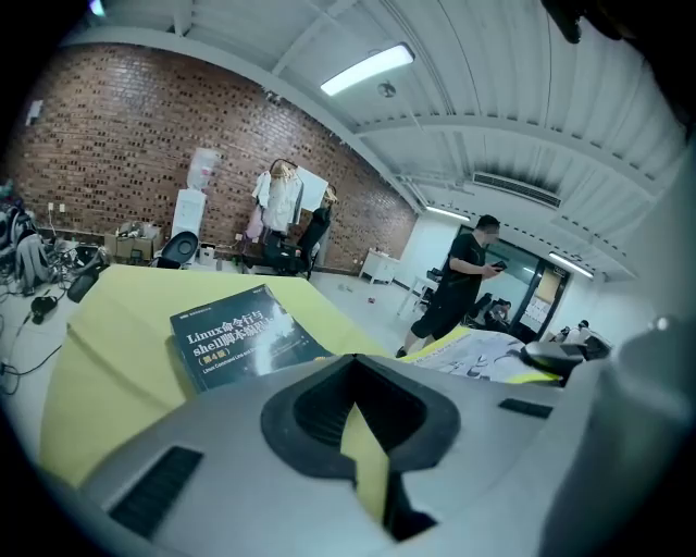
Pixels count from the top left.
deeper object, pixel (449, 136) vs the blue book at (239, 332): Pixel (449, 136).
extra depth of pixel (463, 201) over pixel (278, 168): 1.78 metres.
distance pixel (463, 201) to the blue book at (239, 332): 4.94 metres.
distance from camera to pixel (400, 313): 2.91 metres.
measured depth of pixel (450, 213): 3.81 metres.
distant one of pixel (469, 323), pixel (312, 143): Pixel (469, 323).
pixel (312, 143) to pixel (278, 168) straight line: 0.93 metres.
